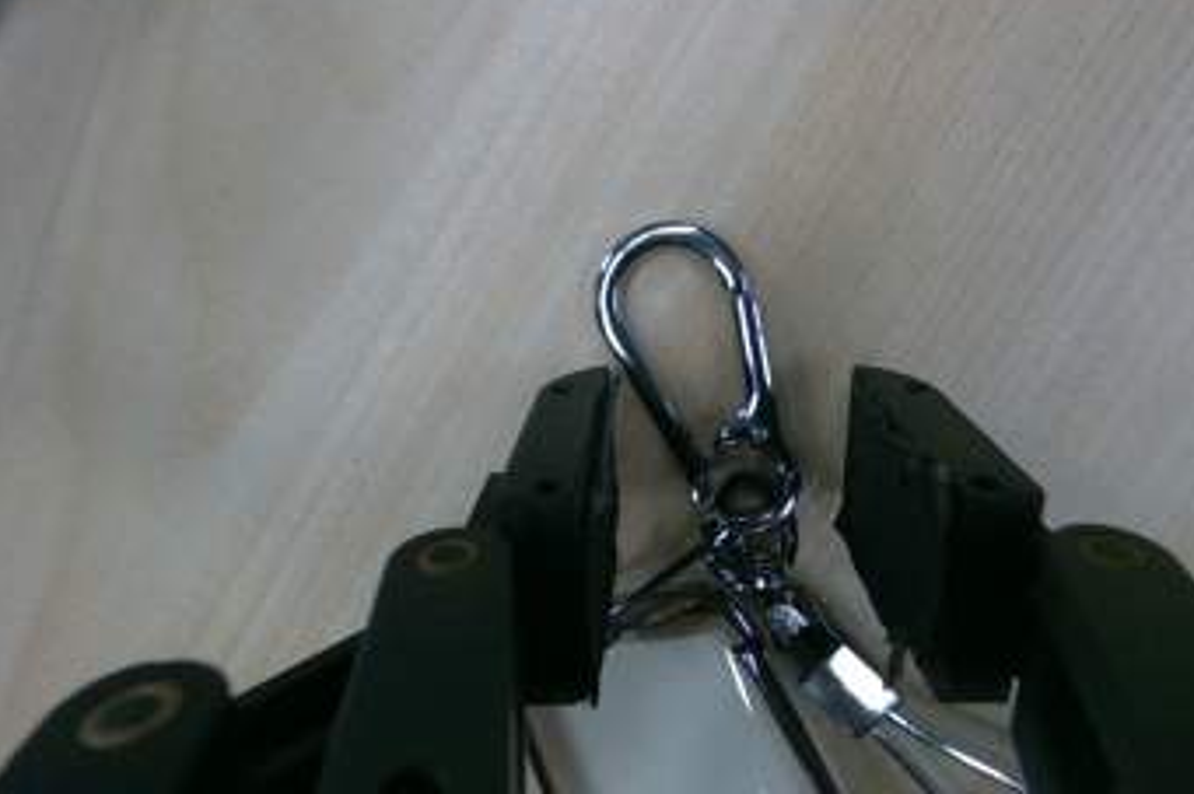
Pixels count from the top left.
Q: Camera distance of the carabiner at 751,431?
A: I'd say 10.0cm.
